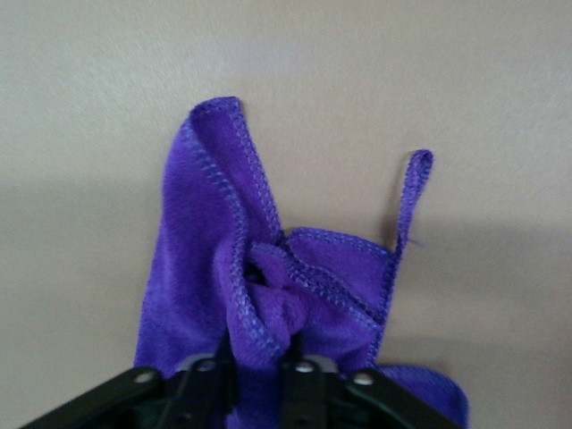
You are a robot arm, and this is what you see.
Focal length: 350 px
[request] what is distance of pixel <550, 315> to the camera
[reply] It's roughly 15.7 cm from the lens.
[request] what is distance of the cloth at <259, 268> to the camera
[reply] It's about 13.7 cm away.
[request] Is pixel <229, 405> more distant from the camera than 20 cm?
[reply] no
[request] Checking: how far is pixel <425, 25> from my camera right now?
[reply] About 14.3 cm.
